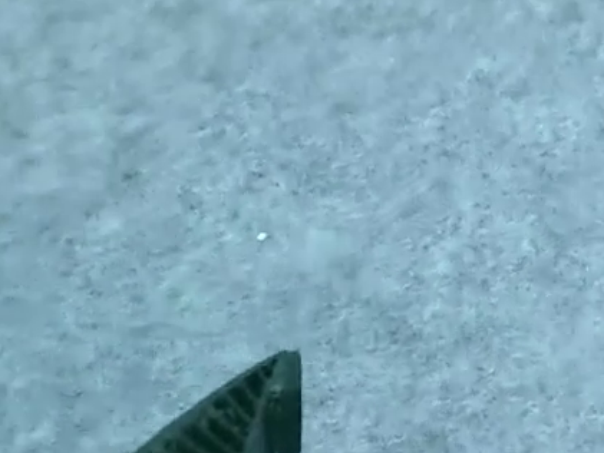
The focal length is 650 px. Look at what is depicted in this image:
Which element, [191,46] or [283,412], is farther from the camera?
[191,46]

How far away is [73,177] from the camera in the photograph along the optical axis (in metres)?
0.153

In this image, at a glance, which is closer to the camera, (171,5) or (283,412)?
(283,412)

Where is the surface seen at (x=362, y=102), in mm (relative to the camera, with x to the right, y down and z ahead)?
(15, -30, 158)

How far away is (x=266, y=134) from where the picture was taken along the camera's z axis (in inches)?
6.15

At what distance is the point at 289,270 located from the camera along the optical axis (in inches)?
6.13

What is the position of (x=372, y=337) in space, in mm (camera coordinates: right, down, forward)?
(17, 27, 157)

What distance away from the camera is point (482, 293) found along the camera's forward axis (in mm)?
159

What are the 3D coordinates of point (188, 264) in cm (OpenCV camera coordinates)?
(-2.6, 0.9, 15.4)

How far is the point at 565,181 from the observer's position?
161mm

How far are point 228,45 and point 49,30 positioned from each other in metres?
0.040

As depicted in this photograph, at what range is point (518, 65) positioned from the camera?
0.161m

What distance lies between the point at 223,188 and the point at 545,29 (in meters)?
0.090

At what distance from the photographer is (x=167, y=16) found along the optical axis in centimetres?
15.5

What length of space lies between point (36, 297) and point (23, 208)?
0.066 feet

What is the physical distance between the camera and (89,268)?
0.153 metres

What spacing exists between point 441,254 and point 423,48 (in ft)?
0.167

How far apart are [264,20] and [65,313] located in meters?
0.082

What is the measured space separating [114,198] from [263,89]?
1.69 inches

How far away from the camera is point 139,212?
0.154 metres

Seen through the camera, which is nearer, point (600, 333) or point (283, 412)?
point (283, 412)
